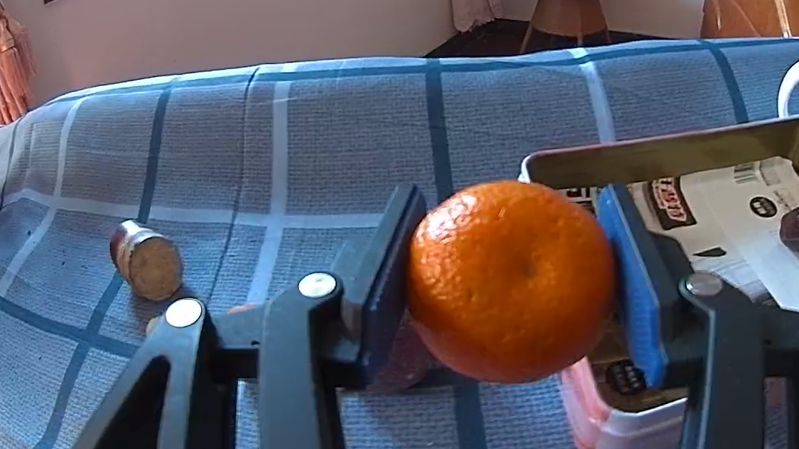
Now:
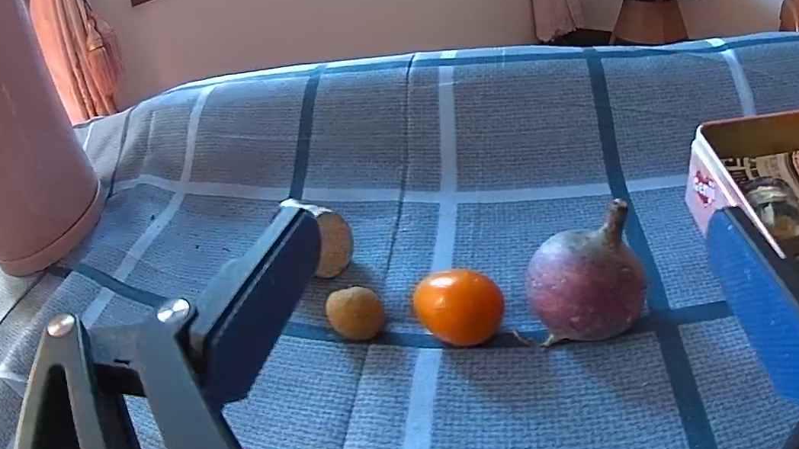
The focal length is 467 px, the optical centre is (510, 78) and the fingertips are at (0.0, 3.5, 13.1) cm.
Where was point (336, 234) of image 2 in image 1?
[163, 258]
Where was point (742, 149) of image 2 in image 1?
[590, 177]
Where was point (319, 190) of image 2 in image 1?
[163, 209]
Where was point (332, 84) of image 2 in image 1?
[181, 98]
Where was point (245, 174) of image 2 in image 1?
[104, 191]
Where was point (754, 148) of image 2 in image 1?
[607, 175]
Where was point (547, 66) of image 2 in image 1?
[381, 82]
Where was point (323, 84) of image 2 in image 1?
[174, 99]
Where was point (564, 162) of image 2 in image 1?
[393, 186]
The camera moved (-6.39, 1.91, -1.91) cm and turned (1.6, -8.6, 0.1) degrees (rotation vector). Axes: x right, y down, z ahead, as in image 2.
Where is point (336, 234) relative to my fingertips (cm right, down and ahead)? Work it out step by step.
Match in image 1: (163, 258)
Lens distortion: too large to triangulate
Depth: about 22.7 cm
Right of the camera: about -9.3 cm
Down from the camera: about 8.3 cm
Offset = (right, down, depth) - fingertips = (-9.3, 8.3, 22.7) - (0.0, 3.5, 13.1) = (-9.3, 4.8, 9.6) cm
Between the fingers? no
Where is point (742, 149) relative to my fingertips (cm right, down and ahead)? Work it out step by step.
Match in image 1: (590, 177)
Lens distortion: too large to triangulate
Depth: about 26.2 cm
Right of the camera: about 14.3 cm
Down from the camera: about 4.4 cm
Offset = (right, down, depth) - fingertips = (14.3, 4.4, 26.2) - (0.0, 3.5, 13.1) = (14.3, 0.9, 13.1) cm
Between the fingers? no
